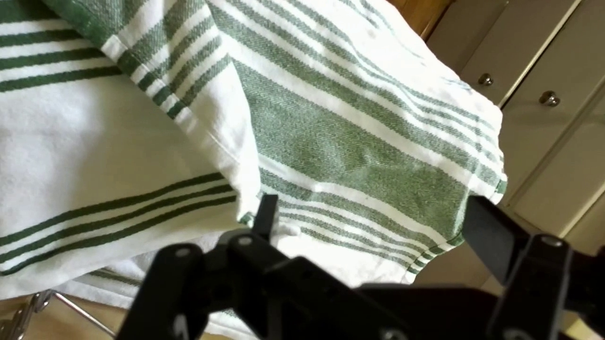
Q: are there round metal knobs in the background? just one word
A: yes
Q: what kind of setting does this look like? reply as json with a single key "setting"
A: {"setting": "indoors, near cabinets with round knobs"}
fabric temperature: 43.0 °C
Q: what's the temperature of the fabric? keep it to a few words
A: 43.0 °C
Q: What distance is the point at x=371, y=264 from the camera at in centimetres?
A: 35.7cm
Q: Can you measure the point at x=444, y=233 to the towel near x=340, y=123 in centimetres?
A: 15.5cm
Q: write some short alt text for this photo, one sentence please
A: a striped green and white cloth seen up close, with black gripper parts in front of it.
